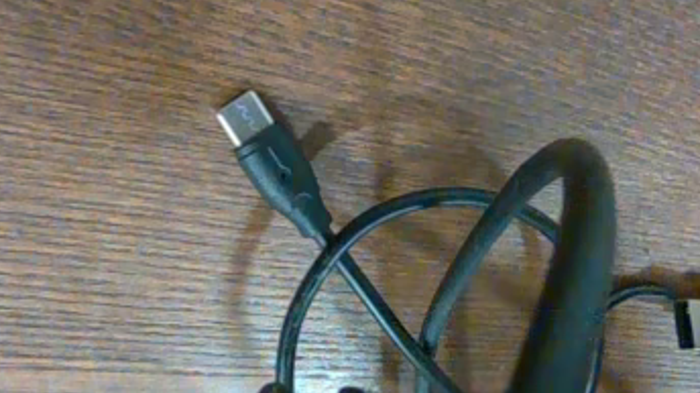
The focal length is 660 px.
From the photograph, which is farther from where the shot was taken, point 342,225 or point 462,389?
point 462,389

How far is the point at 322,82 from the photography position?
12.4 cm

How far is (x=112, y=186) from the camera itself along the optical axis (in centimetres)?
12.0

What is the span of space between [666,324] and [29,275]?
0.153 metres

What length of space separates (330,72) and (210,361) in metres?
0.066

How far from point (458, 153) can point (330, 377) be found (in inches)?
2.27

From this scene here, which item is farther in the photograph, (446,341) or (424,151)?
(446,341)

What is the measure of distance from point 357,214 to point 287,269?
0.018m

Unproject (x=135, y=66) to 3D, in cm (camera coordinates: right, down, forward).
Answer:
(-3.7, -2.3, 11.3)

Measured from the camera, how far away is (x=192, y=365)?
138mm

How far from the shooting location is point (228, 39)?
0.381 ft

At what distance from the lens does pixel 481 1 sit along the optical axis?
0.417 feet

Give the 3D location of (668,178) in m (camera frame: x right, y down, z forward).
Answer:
(0.074, -0.004, 0.157)

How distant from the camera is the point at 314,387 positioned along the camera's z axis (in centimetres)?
15.0

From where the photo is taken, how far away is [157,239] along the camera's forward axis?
4.96 inches

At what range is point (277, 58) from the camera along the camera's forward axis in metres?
0.120

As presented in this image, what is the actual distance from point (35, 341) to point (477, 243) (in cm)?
9.1

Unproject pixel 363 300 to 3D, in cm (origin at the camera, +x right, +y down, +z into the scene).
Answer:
(0.3, 2.2, 13.9)

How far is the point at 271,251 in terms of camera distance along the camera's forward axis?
134mm

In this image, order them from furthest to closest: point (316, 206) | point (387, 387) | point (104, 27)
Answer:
point (387, 387) > point (316, 206) > point (104, 27)

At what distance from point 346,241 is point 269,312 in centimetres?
2.3

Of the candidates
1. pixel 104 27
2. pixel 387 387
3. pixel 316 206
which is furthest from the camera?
pixel 387 387
